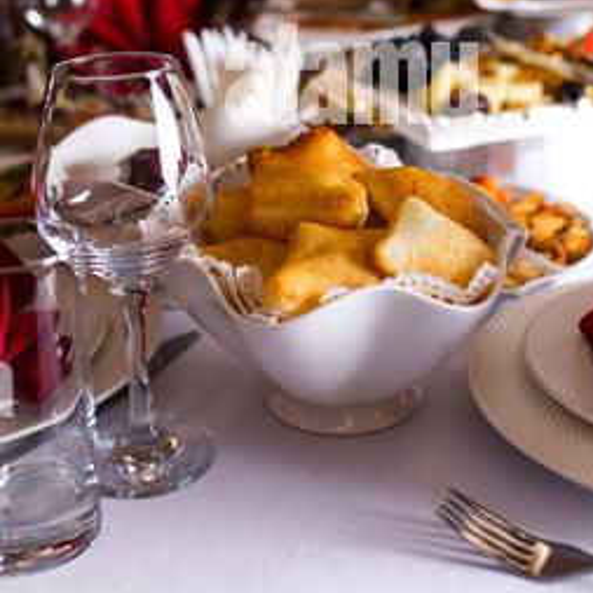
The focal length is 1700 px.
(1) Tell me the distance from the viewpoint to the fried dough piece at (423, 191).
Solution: Estimated at 34.7 inches.
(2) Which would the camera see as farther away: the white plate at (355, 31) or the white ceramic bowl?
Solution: The white plate is more distant.
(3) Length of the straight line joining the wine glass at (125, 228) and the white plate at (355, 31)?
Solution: They're about 31.3 inches apart.
